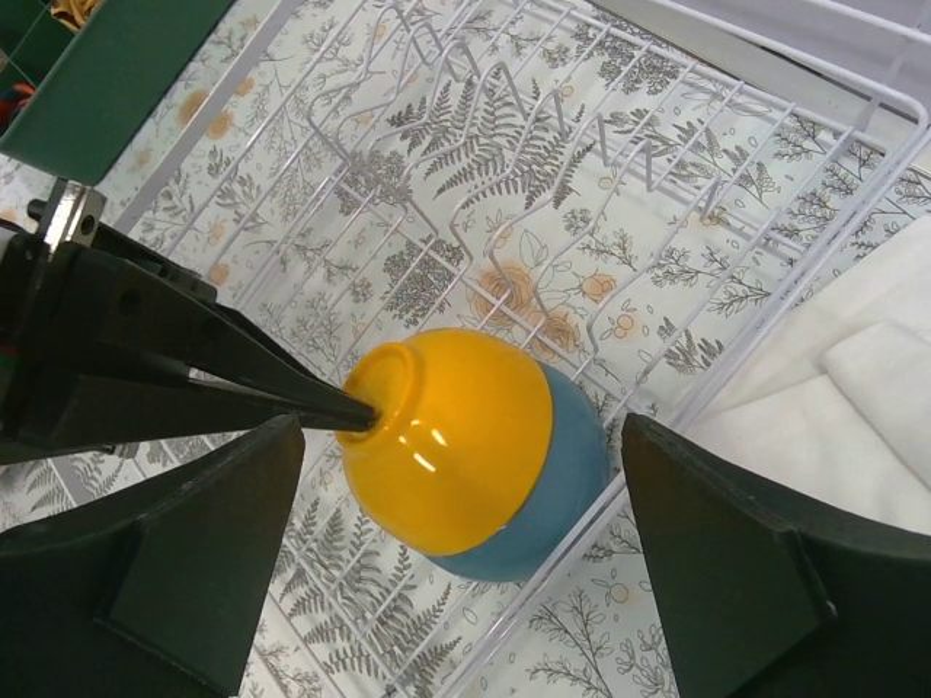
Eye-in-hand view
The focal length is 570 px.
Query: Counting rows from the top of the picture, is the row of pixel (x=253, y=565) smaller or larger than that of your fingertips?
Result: larger
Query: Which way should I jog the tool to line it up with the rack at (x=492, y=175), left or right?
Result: right
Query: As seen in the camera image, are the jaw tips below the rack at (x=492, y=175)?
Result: yes
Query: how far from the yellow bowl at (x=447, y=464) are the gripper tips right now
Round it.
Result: about 8cm
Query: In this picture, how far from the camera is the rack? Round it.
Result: about 37cm
